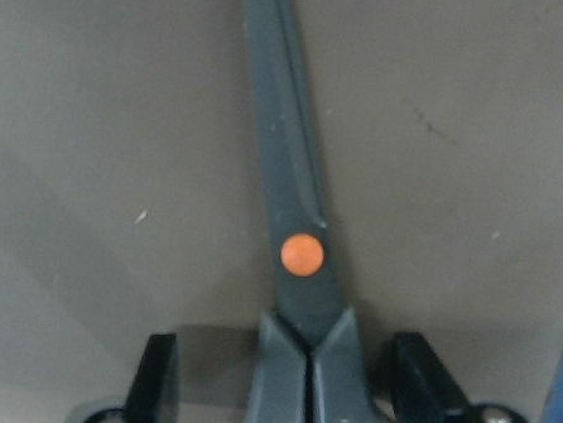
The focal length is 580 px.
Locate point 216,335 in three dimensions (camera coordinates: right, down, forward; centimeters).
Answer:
(-1.7, 3.3, 15.4)

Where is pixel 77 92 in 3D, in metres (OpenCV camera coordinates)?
(-0.051, -0.030, 0.143)

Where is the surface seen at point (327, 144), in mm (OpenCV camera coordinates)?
(11, -17, 146)

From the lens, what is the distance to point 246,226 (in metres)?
0.150

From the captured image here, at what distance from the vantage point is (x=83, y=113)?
14.4 cm

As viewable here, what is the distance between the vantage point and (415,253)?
0.152 m

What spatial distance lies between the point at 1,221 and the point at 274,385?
81 millimetres

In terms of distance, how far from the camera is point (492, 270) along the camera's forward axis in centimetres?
15.3

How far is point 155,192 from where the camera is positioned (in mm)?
147

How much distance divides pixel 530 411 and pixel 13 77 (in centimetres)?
16.0

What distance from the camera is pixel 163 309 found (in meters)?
0.153

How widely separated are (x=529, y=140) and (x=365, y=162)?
0.040m

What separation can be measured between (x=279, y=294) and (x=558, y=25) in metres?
0.093

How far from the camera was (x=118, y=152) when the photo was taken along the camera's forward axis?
0.477 feet

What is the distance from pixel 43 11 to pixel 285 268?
87mm

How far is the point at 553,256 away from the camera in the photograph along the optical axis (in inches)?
5.99

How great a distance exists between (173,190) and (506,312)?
91 millimetres

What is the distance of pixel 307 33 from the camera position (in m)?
0.142
